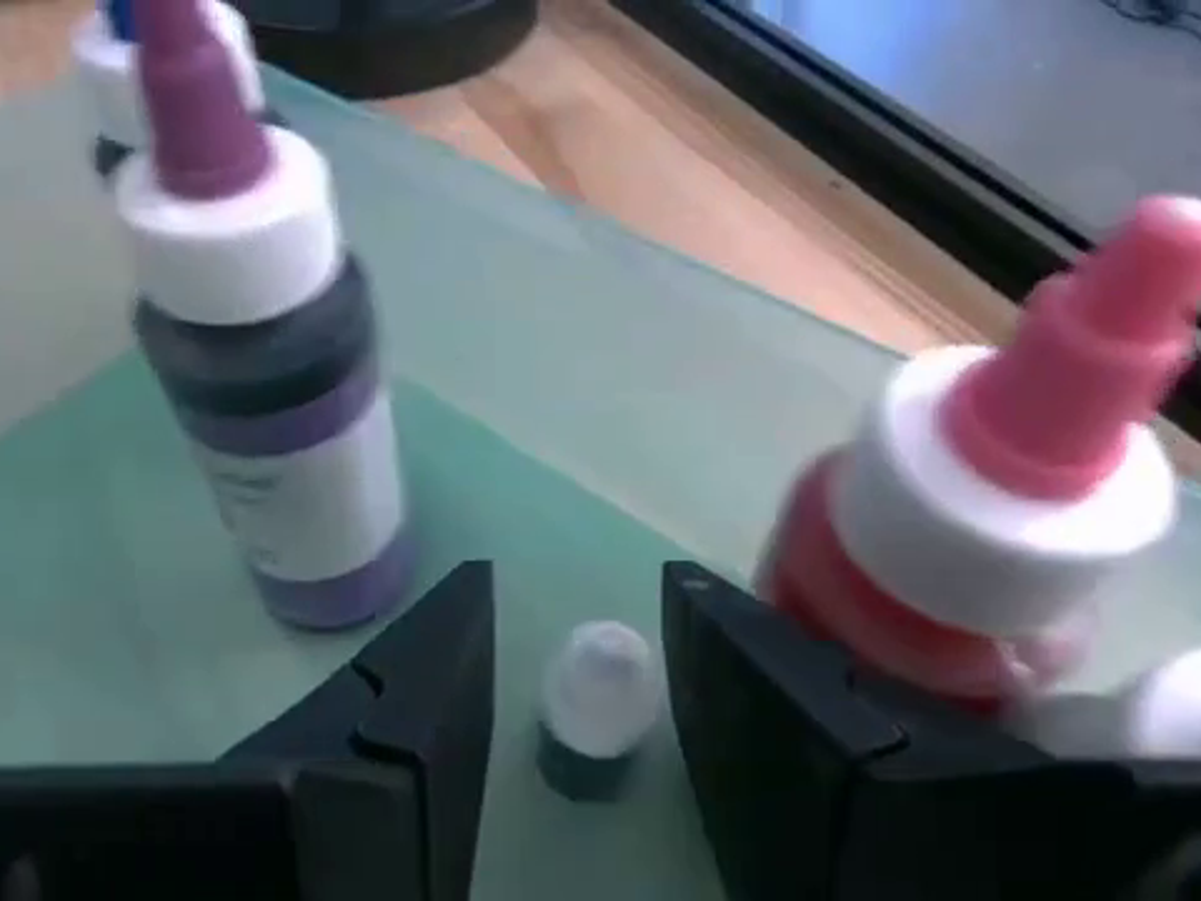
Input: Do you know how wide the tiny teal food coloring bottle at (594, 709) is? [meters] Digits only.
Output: 0.019
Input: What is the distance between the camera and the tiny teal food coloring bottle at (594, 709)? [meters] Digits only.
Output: 0.132
